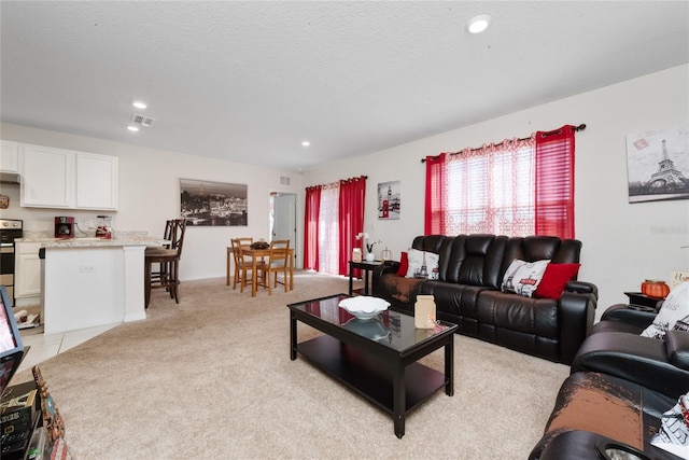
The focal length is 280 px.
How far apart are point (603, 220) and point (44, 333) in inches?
221

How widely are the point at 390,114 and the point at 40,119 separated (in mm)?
4566

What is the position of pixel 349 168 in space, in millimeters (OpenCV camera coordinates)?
(100, -1265, 5707)

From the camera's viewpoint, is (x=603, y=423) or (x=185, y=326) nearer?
(x=603, y=423)

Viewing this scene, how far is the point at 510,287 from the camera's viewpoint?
263 centimetres

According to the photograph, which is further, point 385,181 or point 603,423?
point 385,181

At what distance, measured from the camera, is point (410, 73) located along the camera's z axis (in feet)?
8.36

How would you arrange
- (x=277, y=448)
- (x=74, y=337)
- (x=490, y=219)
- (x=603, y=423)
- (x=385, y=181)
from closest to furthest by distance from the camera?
1. (x=603, y=423)
2. (x=277, y=448)
3. (x=74, y=337)
4. (x=490, y=219)
5. (x=385, y=181)

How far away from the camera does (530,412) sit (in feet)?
5.18

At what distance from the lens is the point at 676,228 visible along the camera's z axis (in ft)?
7.97

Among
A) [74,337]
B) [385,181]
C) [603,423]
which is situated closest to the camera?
[603,423]

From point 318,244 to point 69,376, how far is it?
4.80 meters

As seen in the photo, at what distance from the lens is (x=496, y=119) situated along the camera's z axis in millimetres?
3537

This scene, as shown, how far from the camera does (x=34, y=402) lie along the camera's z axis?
1.13 metres

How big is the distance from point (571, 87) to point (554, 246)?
63.0 inches

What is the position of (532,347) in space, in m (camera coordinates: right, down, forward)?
(1.55, 0.97, 2.28)

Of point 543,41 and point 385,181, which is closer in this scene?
point 543,41

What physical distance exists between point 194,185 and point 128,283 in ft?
9.13

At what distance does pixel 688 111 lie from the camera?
2367mm

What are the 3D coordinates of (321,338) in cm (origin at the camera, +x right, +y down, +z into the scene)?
(-20, 93, 236)

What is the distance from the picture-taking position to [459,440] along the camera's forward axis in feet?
4.50

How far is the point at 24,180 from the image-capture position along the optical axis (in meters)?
3.67

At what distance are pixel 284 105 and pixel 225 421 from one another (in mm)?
3022
